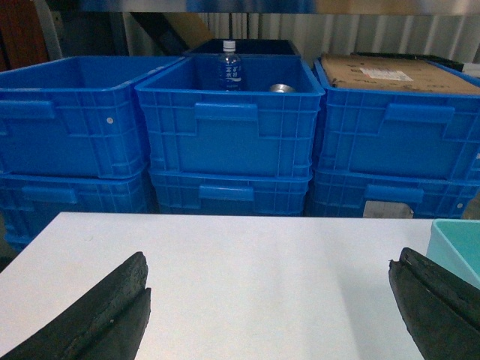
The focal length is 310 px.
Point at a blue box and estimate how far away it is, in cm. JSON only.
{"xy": [253, 131], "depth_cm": 53.0}
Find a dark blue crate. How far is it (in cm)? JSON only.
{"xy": [199, 194], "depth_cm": 59.1}
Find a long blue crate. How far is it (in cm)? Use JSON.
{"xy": [380, 133], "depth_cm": 55.0}
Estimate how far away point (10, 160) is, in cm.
55.7
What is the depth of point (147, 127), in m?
0.549
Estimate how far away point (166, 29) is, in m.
1.245
